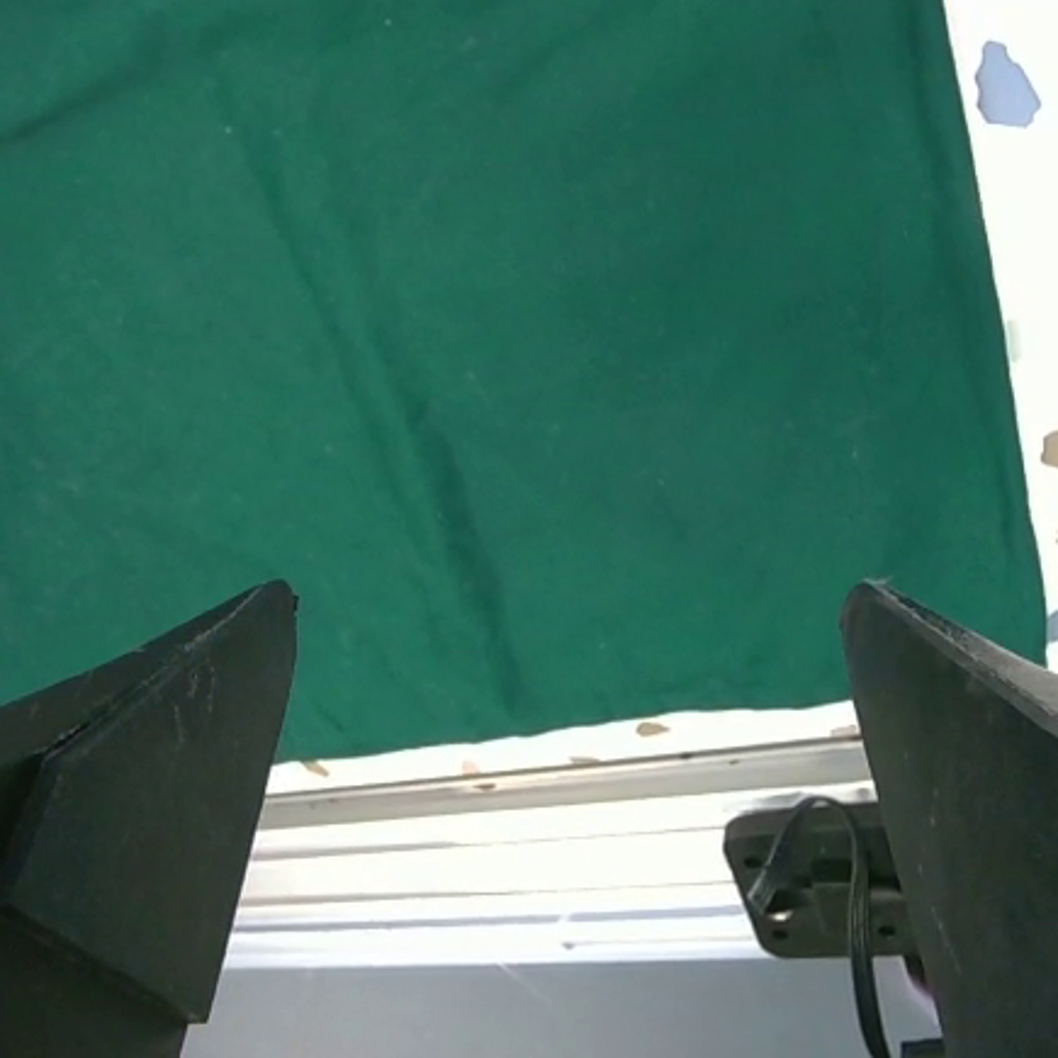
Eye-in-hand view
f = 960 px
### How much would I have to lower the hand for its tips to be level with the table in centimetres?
13.5 cm.

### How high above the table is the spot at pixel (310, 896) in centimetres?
0.0 cm.

